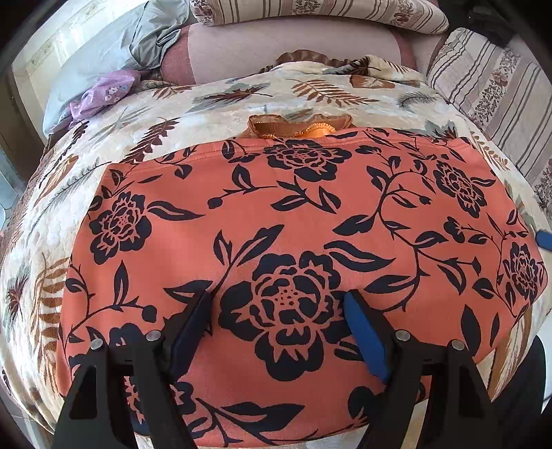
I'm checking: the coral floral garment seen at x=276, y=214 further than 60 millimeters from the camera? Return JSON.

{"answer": true}

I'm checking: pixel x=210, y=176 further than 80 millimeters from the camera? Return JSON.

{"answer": true}

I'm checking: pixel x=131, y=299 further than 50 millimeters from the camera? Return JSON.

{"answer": true}

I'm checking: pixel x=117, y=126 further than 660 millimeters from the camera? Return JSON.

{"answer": false}

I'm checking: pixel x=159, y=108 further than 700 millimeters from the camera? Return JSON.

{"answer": false}

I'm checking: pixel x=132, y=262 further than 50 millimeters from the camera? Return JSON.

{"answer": true}

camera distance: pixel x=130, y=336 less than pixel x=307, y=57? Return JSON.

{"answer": true}

